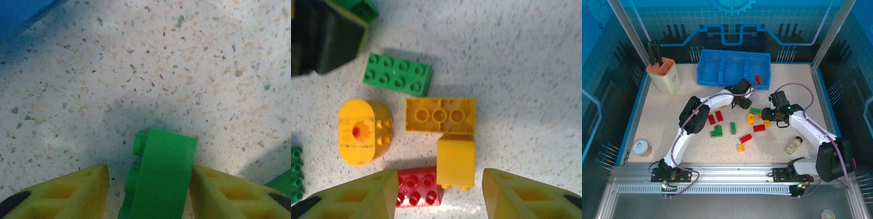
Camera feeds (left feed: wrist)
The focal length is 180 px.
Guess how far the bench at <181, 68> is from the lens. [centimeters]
That's 10.0 centimeters.

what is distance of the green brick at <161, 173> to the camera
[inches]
That's 2.6 inches.

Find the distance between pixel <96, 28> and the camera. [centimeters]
I'd say 10.3 centimeters.

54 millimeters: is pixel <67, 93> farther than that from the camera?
Yes

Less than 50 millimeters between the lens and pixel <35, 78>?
No

